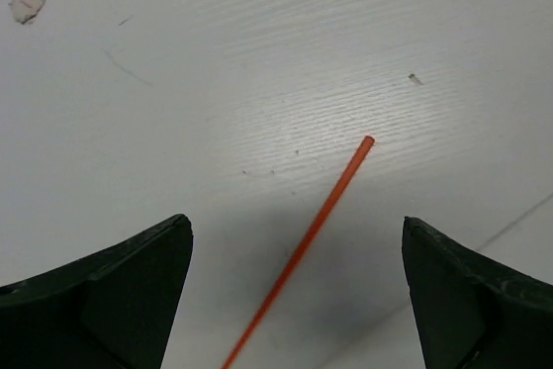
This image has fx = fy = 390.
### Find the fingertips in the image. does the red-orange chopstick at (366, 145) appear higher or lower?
Higher

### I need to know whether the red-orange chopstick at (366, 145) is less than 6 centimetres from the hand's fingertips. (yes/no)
No

